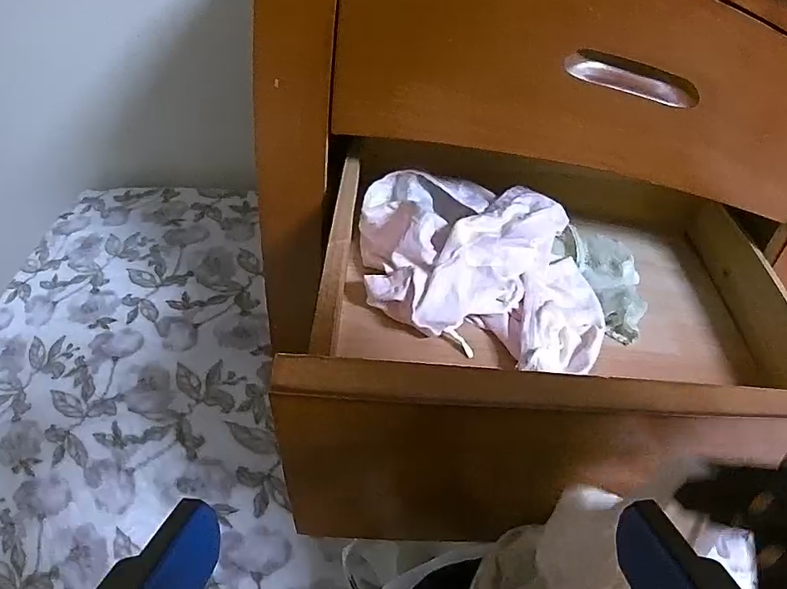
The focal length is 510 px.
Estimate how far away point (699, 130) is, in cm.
29.0
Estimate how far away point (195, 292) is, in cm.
56.8
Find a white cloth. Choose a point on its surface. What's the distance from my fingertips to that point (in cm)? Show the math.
Where the fingertips would meet: pixel (413, 496), depth ≈ 13.1 cm
White cloth: pixel (456, 251), depth ≈ 33.3 cm
Ahead = object depth − fingertip depth = 33.3 − 13.1 = 20.2 cm
Right of the fingertips ≈ 2.8 cm
Down from the fingertips ≈ -10.9 cm
Total distance = √(ahead² + right² + down²) = √(20.2² + 2.8² + (-10.9)²) = 23.1 cm
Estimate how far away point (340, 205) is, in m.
0.310
